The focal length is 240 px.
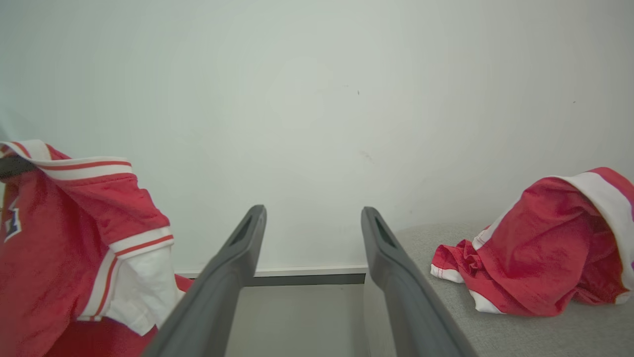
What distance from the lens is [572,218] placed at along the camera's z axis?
0.734 feet

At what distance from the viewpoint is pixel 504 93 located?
57.6 centimetres

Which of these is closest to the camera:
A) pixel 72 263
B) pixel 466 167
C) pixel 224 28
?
pixel 72 263

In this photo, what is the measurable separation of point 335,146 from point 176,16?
0.49 meters

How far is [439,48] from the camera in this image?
21.73 inches

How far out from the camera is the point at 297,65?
585 mm

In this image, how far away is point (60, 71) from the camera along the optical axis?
0.61 m

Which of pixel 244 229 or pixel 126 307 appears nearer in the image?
pixel 244 229

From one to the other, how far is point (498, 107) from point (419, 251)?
46.8cm

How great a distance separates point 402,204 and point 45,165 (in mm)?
704

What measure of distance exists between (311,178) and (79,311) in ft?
1.80

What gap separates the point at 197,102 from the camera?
62.9cm

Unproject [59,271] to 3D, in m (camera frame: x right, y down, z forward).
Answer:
(-0.210, 0.061, 0.189)

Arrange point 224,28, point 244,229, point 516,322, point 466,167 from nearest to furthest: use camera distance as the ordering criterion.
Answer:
point 244,229
point 516,322
point 224,28
point 466,167

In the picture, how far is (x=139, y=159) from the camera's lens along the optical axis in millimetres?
693

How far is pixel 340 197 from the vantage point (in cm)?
70.6

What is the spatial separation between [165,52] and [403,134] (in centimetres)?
63.8

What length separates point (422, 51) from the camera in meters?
0.56

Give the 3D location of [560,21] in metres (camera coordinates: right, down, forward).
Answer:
(0.569, -0.409, 0.507)

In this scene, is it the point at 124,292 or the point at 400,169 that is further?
the point at 400,169

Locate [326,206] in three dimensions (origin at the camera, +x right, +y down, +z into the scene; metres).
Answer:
(0.034, 0.024, 0.718)

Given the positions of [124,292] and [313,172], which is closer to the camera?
[124,292]

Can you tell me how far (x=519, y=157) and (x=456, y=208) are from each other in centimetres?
20.9
